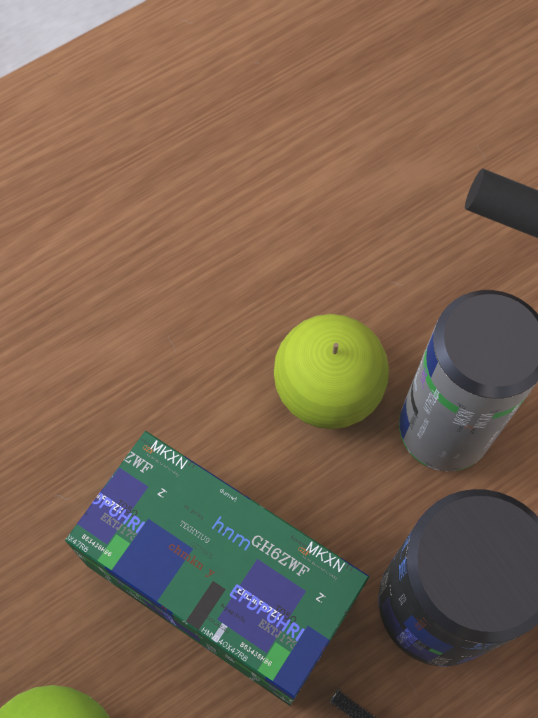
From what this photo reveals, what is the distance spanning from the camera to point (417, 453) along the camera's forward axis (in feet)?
1.889

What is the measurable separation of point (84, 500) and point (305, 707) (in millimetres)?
163

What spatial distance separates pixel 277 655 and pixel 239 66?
386mm

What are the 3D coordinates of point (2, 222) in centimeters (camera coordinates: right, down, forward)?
(-16.3, -8.4, 64.1)

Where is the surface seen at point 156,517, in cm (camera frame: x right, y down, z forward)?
(-5.4, 7.6, 50.4)

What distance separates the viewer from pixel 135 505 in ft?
1.660

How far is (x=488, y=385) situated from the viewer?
0.464 metres

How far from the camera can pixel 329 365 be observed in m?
0.548

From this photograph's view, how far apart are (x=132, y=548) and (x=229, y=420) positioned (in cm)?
12.1

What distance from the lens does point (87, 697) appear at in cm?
50.6

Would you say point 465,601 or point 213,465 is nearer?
point 465,601

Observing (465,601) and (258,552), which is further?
(258,552)

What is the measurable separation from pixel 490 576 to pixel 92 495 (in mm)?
235

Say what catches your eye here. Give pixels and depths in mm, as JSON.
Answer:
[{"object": "box", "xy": [217, 566], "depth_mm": 496}]

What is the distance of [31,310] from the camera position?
2.036 feet

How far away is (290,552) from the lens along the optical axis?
499mm

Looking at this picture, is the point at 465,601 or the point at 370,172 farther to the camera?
the point at 370,172

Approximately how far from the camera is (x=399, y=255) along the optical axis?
2.087ft
